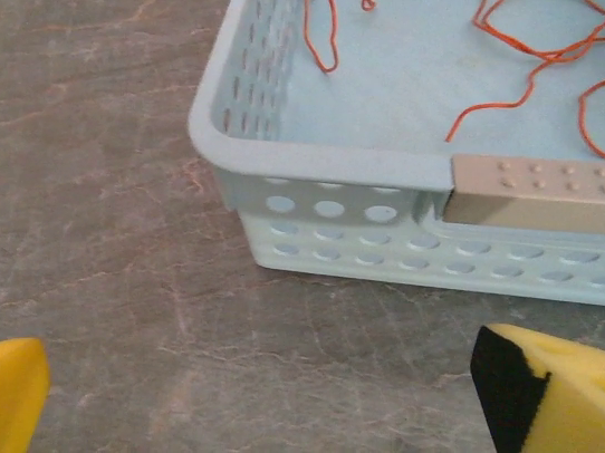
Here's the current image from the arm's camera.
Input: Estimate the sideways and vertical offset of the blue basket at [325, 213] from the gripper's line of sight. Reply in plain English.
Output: I'd say 0.019 m right and 0.009 m up.
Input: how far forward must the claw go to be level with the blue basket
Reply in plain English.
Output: The blue basket is 0.043 m ahead.
